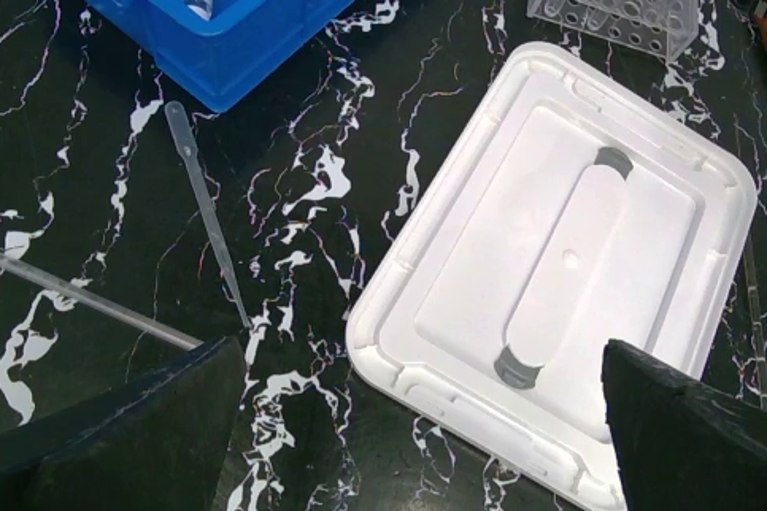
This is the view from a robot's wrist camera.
- Turn the photo upside down with a half-turn. Is the white plastic lid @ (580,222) then to the left or right of the plastic pipette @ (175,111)? Return JSON.
- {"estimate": "left"}
- To carry something from the plastic pipette over to the white plastic lid, which direction in the camera image does the arm travel, left or right? Return JSON.
- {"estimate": "right"}
- In a Cartesian frame with y pointing up over the image, would subtracting the y of the white plastic lid from the y of the plastic pipette give a negative or positive number? Return JSON.
- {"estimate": "positive"}
